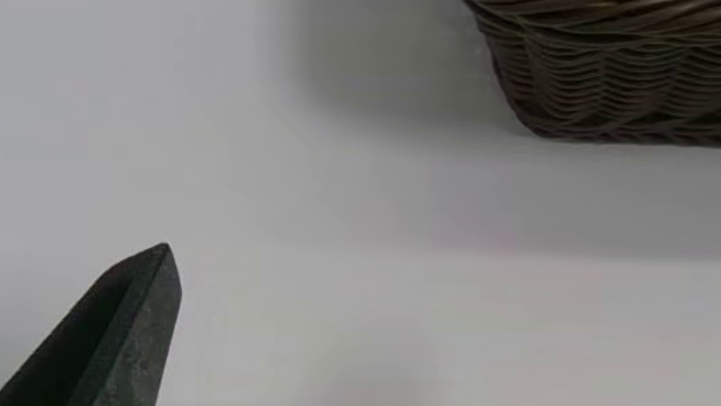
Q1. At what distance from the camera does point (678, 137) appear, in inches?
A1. ~12.2 inches

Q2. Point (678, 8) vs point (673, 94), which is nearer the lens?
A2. point (678, 8)

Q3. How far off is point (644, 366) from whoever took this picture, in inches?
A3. ~10.4 inches

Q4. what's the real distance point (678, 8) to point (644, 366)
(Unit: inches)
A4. ~4.4 inches

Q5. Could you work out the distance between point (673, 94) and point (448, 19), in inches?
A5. ~4.4 inches

